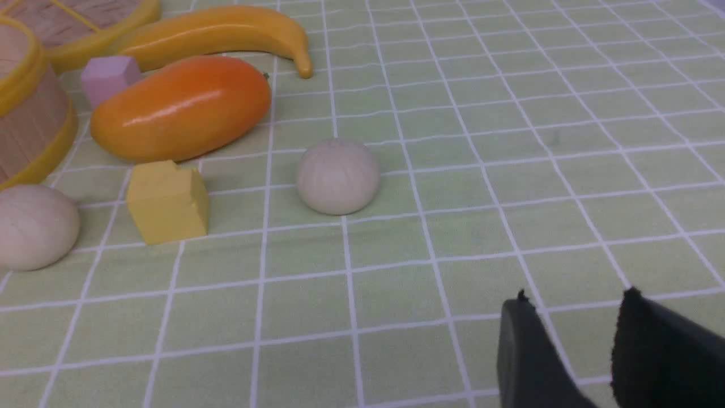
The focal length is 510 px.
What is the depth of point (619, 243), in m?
0.295
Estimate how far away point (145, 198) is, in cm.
28.9
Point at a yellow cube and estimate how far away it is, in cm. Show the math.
Position in the image: (167, 196)
Edges: (161, 161), (174, 240)
Size in pixels = sqrt((174 - 161)^2 + (240 - 161)^2) = 80 px
Real size ≈ 4.8 cm
Distance = focal length * real size / size in pixels = 510 * 4.8 / 80 = 30.6 cm
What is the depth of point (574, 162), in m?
0.350
